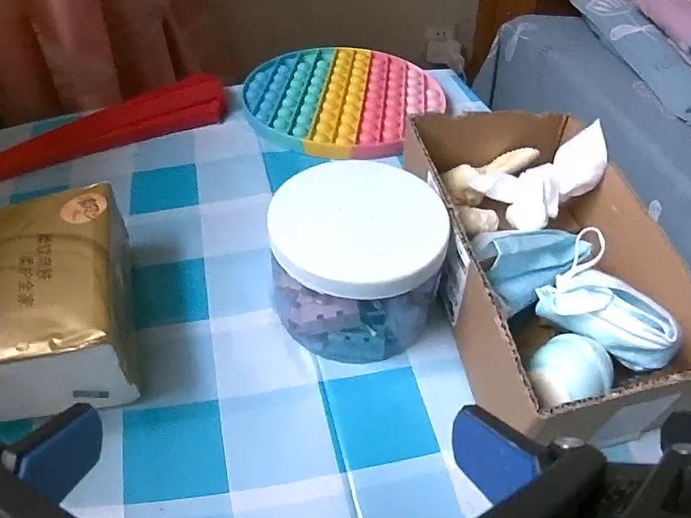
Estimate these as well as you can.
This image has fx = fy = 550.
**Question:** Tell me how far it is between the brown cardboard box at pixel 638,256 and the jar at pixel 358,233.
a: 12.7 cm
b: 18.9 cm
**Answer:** b: 18.9 cm

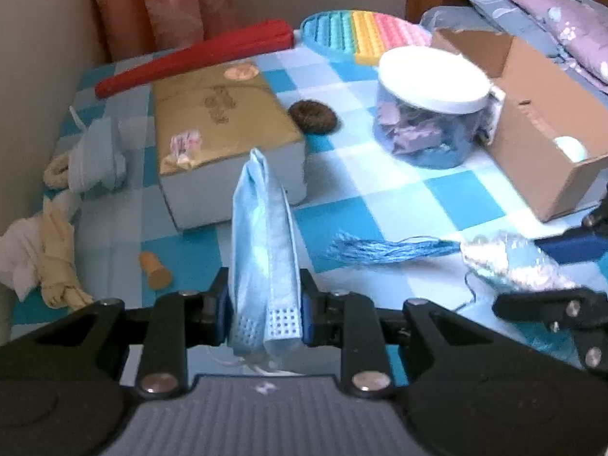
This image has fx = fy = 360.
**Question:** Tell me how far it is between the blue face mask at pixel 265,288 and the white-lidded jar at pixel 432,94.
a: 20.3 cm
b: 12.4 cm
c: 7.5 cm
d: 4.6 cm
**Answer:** a: 20.3 cm

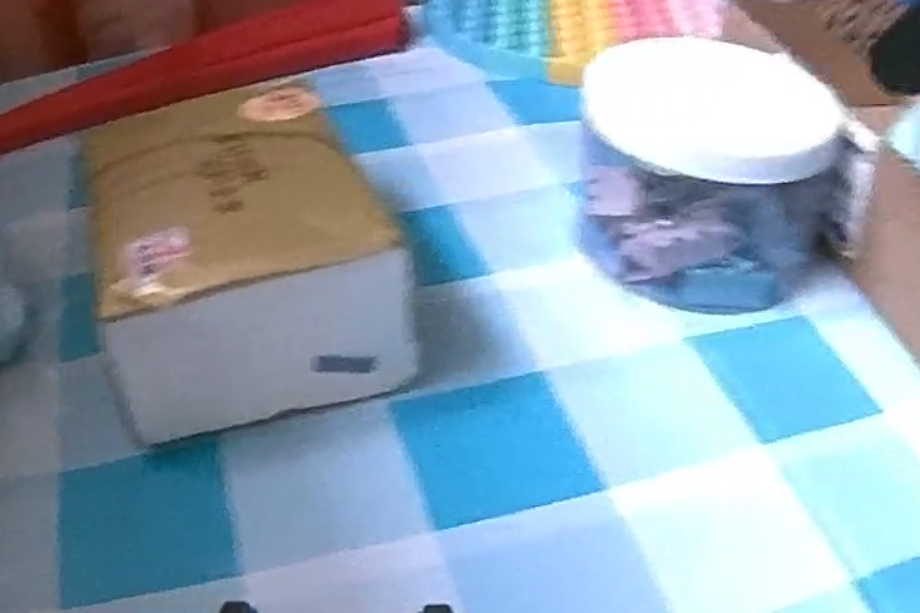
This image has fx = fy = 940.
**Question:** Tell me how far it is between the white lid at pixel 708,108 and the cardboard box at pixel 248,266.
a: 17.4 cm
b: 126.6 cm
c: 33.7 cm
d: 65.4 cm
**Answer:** a: 17.4 cm

